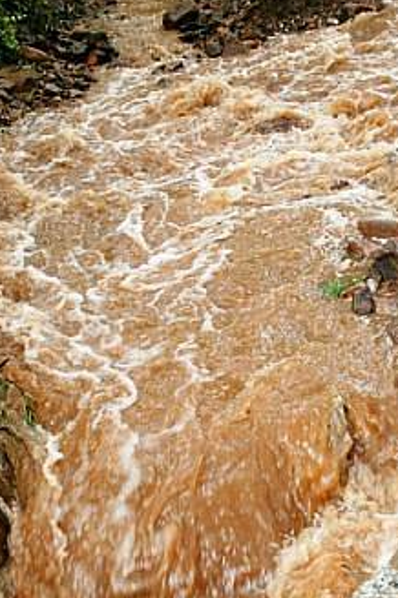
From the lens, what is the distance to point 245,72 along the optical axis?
29.2ft

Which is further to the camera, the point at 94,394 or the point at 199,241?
the point at 199,241

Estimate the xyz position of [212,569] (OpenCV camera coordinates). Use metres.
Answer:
(0.05, 1.07, 3.62)

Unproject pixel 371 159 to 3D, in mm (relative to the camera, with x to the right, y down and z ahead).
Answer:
(1176, -936, 6523)

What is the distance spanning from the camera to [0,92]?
8.80 meters

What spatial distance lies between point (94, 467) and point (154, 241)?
2.16 m

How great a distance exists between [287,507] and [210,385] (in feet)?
2.89

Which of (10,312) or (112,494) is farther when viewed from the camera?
(10,312)

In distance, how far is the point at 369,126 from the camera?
7042 mm

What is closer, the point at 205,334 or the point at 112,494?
the point at 112,494

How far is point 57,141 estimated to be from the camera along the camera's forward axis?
25.7 feet

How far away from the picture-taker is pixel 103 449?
13.8 feet

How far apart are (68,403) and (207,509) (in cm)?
102

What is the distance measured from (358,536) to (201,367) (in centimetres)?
135

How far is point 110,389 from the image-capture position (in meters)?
4.57

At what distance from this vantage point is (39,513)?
397 centimetres

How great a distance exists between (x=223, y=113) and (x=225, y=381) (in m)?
4.00

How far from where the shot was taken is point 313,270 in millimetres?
5190

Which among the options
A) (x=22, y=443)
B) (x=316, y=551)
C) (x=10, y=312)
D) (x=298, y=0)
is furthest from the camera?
(x=298, y=0)

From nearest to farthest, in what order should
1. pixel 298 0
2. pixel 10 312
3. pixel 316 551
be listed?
pixel 316 551, pixel 10 312, pixel 298 0

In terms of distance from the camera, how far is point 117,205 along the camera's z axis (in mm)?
6586

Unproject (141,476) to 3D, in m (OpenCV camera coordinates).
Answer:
(-0.25, 0.77, 4.01)

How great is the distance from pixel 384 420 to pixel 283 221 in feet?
6.82
